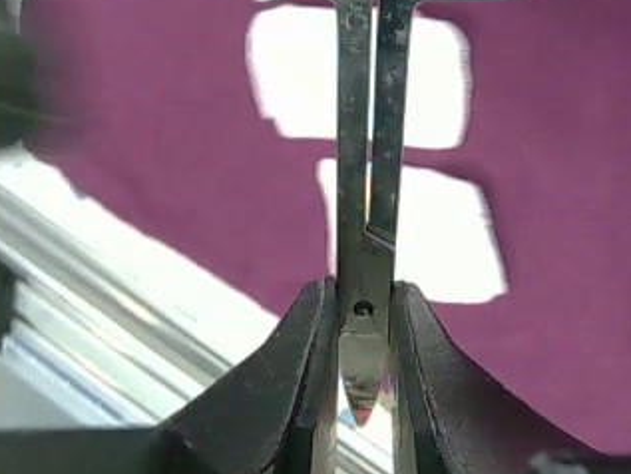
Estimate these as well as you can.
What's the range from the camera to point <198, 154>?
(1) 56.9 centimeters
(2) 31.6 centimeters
(2)
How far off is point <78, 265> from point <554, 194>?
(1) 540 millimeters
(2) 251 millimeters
(2)
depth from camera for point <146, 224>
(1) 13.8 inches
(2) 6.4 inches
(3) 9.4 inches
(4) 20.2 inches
(1)
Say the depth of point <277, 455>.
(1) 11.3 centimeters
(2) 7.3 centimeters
(2)
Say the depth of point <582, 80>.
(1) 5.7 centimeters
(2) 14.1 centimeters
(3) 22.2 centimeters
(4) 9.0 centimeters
(3)
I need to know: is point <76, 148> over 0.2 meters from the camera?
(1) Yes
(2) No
(1)
